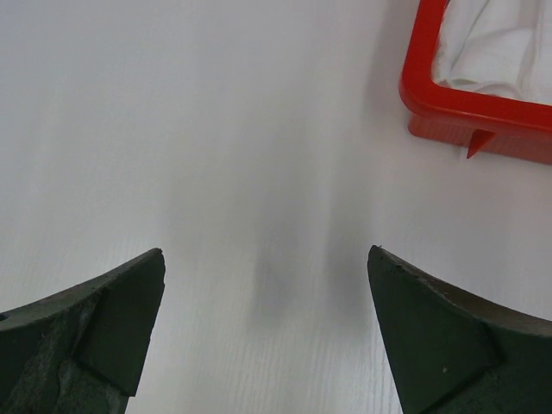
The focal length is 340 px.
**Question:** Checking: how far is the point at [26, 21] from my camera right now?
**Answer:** 0.331 m

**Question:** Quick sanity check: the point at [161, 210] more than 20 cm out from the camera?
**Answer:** yes

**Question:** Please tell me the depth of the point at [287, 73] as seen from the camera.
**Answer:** 0.272 m

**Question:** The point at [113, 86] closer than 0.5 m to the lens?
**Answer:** yes

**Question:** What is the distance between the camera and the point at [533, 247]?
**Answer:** 0.218 m

